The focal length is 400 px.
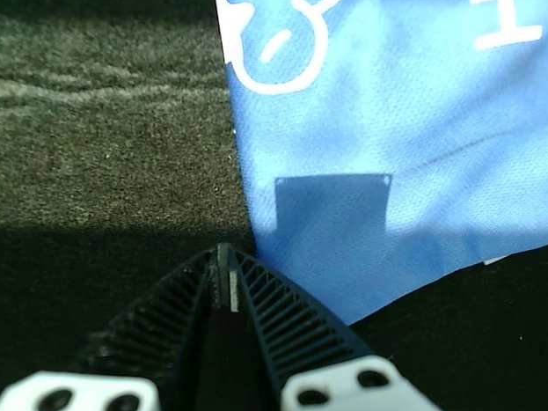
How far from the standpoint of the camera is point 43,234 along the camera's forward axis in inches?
6.00

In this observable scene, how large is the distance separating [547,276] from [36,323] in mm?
219

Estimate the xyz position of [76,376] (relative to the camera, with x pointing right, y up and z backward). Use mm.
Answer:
(-37, -32, -75)

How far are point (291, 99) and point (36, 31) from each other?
0.278 ft

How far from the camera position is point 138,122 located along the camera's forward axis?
14.0 cm

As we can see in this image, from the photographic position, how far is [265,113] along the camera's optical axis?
130 millimetres

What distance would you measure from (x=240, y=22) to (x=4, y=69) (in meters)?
0.080

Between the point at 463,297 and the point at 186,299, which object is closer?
the point at 186,299

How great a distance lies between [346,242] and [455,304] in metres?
0.069

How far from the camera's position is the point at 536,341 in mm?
189

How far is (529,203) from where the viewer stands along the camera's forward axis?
0.151m

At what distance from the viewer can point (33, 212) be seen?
0.149 meters

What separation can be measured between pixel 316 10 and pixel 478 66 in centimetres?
5.6

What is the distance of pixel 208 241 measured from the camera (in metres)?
0.159

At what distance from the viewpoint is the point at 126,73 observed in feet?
0.438

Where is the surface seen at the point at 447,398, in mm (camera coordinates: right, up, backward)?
(84, -94, -199)

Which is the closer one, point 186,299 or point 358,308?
point 186,299

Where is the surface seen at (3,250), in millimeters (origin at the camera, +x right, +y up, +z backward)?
(-105, -17, -154)

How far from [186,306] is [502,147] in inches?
4.59

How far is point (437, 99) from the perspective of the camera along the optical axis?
0.429ft
